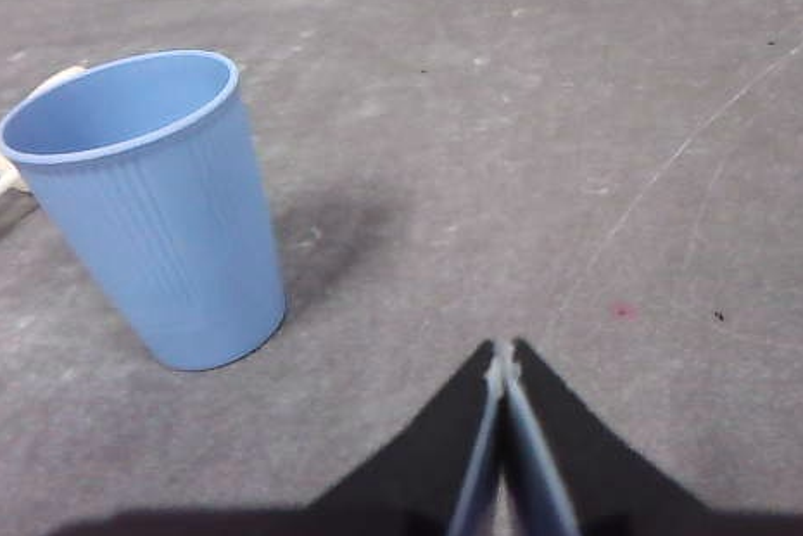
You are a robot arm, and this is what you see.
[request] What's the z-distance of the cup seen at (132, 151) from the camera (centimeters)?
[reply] 24.9 cm
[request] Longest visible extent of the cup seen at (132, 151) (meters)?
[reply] 0.123 m
